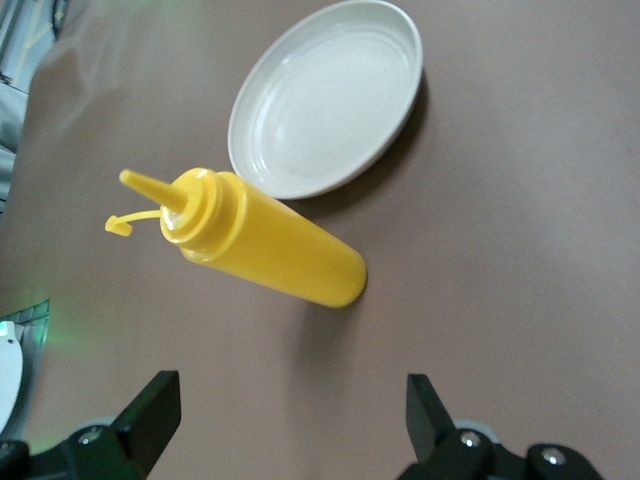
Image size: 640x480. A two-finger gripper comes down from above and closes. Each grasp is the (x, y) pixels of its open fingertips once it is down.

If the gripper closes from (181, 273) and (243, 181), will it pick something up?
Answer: No

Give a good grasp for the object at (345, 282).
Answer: [[159, 247], [215, 160]]

